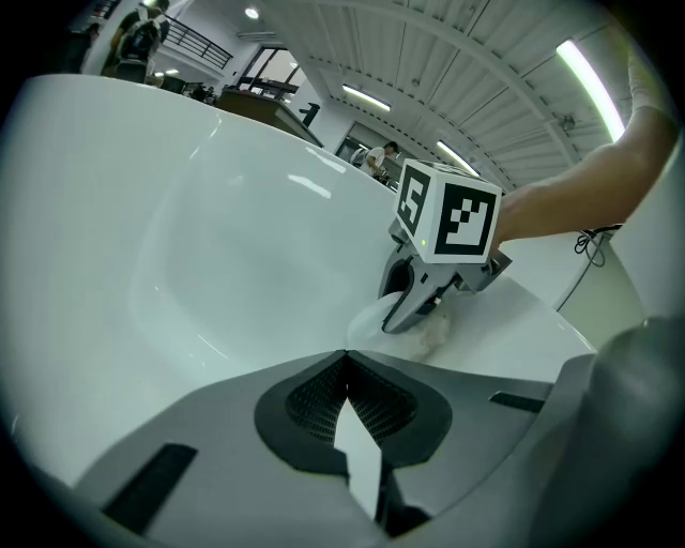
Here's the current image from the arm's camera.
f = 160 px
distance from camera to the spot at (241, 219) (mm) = 277
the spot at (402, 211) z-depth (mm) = 146
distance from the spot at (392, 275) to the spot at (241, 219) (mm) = 294
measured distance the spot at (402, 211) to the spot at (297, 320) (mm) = 266
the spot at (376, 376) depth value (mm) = 74
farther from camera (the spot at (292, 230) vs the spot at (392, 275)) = spot at (292, 230)
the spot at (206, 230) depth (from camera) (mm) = 276
